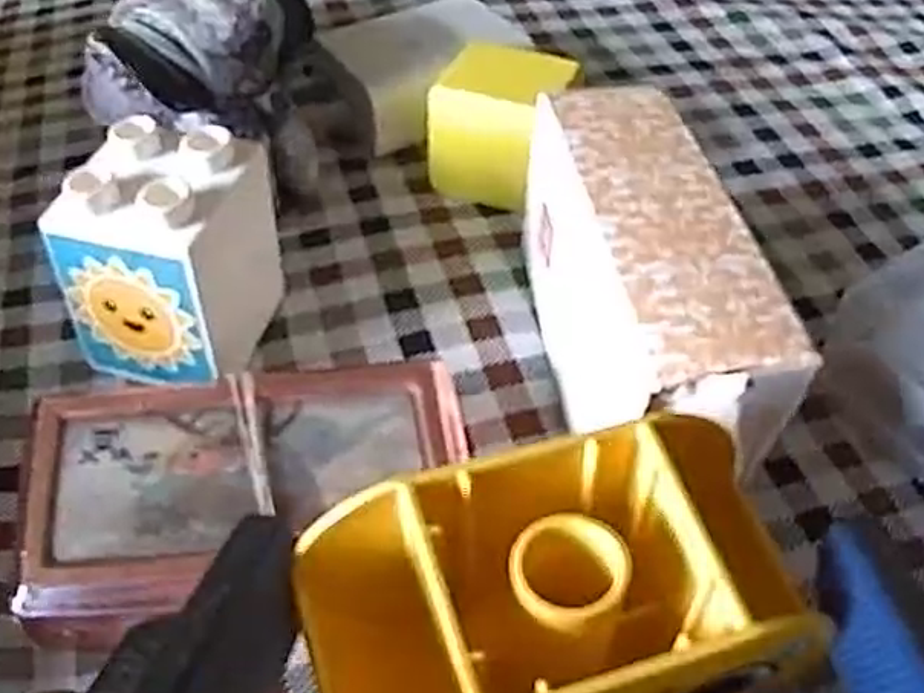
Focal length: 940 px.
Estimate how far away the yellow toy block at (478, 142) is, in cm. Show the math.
True size ~ 3.6 cm
Endpoints: (455, 198), (517, 49)
Apparent size = sqrt((517 - 455)**2 + (198 - 49)**2) = 161 px
Distance = focal length * true size / apparent size = 940 * 3.6 / 161 = 21.0 cm
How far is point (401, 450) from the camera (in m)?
0.14
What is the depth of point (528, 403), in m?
0.17
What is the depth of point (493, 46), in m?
0.21
